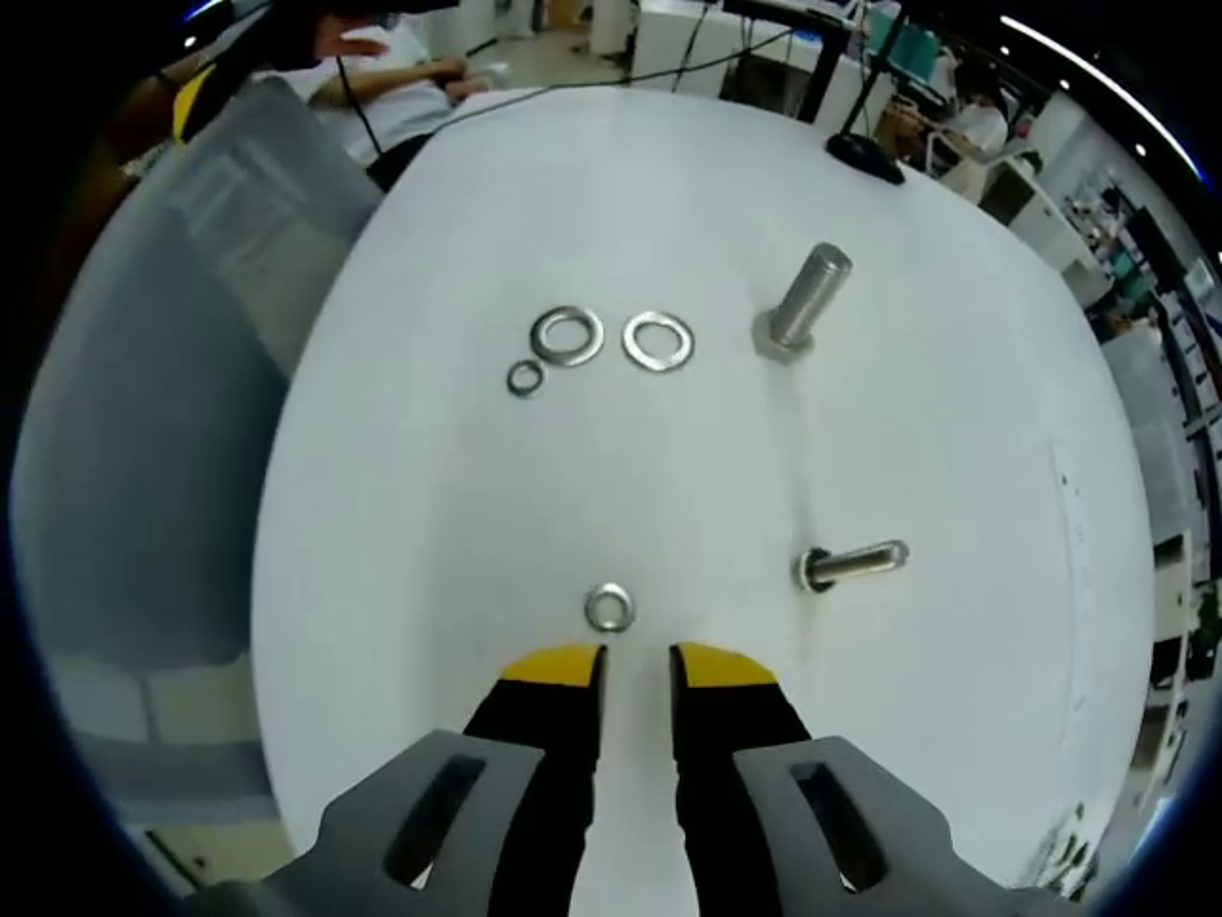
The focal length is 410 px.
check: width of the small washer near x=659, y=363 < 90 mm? Yes
